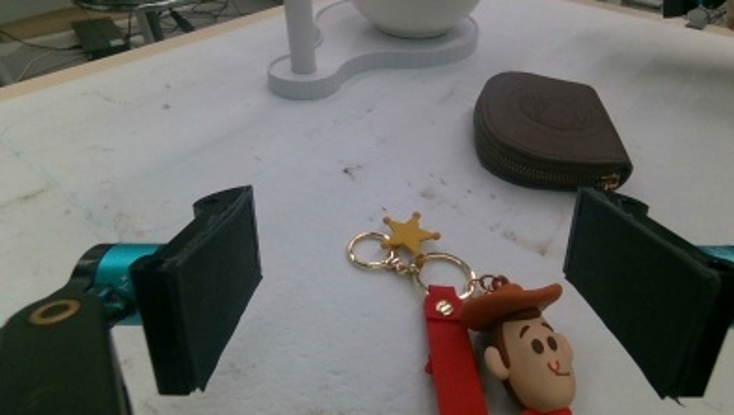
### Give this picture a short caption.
Cowboy keychain between gripper fingers

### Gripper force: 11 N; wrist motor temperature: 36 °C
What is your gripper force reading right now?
11 N

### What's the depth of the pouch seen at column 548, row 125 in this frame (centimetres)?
Approximately 24.6 centimetres

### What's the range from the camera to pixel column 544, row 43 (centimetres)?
Approximately 42.1 centimetres

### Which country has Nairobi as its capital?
Kenya

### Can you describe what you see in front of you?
I see a white, slightly marked tabletop with a keychain lying between my two black gripper fingers. The keychain has a gold star, metal rings, a red strap and a cartoon cowboy figure with a brown hat. Behind it are a dark brown zippered case and a pale stand with a rounded object on it, with some cables off to the side in the background.

